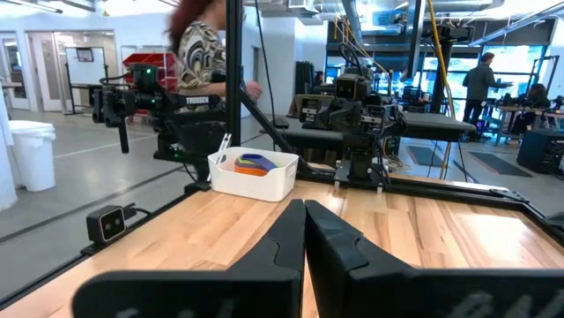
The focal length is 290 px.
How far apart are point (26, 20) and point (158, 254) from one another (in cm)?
686.1

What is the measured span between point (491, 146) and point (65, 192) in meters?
6.50

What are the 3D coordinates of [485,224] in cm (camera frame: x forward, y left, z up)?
(57.1, -41.5, -12.8)

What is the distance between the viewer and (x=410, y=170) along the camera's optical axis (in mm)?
3709

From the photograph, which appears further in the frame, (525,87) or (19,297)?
(525,87)

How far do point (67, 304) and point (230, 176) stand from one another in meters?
0.38

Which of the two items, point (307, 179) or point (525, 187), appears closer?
point (307, 179)

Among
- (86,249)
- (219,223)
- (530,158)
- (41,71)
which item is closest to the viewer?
(86,249)

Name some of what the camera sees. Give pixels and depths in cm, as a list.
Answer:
- basket (263, 184): 63.3 cm
- coloured cups (254, 162): 68.1 cm

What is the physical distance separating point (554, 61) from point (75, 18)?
27.626 ft

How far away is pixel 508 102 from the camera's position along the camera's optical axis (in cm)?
499.1

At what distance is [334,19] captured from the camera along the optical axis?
16.840 feet

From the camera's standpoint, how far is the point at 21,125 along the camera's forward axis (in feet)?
8.37

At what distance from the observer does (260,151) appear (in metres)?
0.75

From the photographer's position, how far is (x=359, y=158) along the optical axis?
734 millimetres

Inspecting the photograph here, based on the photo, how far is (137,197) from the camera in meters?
2.64

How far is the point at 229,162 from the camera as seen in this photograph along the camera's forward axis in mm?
751

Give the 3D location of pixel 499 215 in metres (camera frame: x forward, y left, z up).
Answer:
(0.615, -0.477, -0.119)
